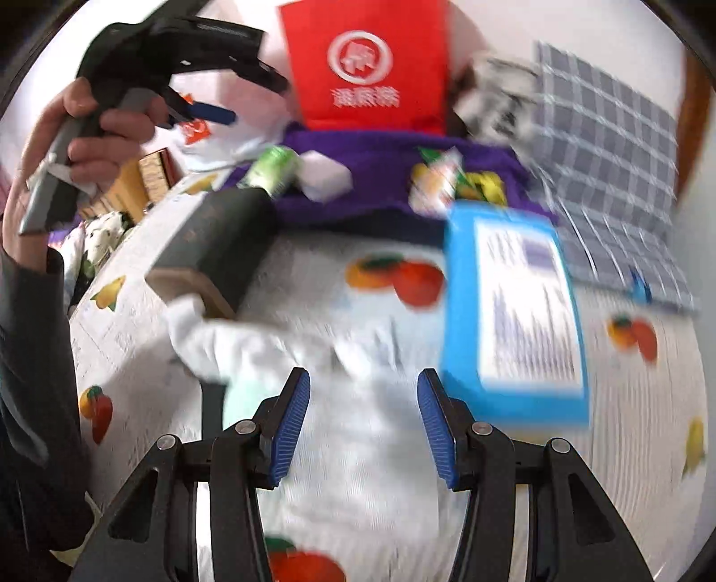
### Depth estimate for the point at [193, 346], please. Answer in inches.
6.2in

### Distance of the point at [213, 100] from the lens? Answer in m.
0.278m

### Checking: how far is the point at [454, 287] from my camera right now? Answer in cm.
15.0cm

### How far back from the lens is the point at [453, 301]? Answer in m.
0.145m

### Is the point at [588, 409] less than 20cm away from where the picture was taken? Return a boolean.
True

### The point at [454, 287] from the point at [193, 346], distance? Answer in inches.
6.7in

